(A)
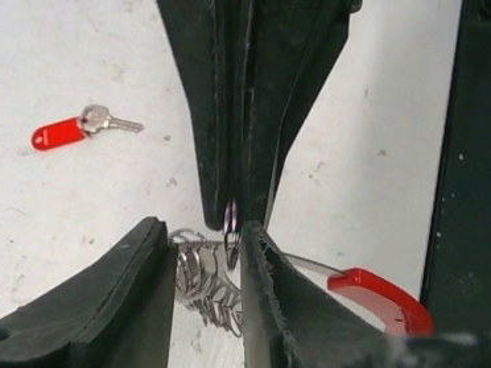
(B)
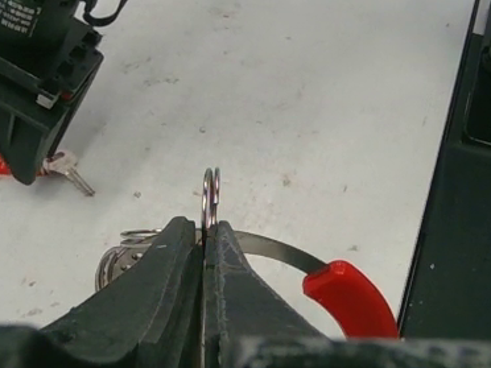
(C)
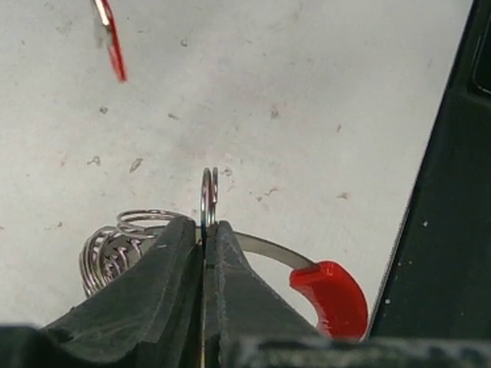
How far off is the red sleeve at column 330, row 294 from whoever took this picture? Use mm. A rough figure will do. 175 millimeters
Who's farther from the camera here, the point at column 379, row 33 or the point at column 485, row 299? the point at column 379, row 33
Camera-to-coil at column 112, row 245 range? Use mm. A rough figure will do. 305 millimeters
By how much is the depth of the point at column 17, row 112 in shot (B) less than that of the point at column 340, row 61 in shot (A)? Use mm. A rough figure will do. 105 millimeters
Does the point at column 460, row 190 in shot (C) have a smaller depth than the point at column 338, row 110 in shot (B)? yes
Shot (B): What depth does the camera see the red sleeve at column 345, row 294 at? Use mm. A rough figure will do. 171 millimeters
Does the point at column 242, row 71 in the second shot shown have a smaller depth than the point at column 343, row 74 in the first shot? no
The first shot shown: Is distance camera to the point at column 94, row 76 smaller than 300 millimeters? no
